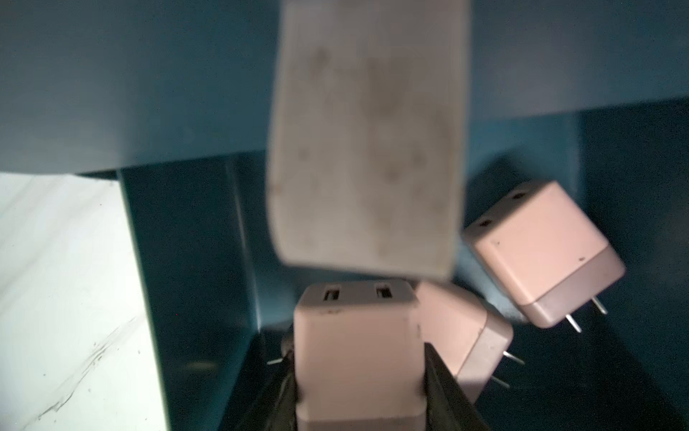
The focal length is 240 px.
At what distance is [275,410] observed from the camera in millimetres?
65

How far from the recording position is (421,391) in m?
0.074

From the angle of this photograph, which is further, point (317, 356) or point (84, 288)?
point (84, 288)

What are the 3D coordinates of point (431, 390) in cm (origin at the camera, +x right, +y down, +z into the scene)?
(2.4, 5.0, 7.5)

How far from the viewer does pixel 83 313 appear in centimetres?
24.2

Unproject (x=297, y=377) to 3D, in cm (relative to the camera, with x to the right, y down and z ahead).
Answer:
(-1.8, 4.7, 7.5)

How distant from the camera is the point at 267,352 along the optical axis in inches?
8.61

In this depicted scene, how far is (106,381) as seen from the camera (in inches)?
9.54

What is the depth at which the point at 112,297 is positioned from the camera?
0.780ft

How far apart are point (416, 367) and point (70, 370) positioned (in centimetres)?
36.9

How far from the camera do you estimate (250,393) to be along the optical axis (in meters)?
0.204

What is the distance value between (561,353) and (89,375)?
0.437 metres

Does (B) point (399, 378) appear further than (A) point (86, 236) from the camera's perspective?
No

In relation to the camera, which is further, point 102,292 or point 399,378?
point 102,292

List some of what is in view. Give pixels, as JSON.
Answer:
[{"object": "drawer", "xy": [186, 262]}, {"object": "pinkish-beige plug", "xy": [354, 327]}]

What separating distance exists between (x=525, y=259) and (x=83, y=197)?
381 millimetres

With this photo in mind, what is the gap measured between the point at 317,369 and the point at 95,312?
302 millimetres

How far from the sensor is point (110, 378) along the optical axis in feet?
0.793
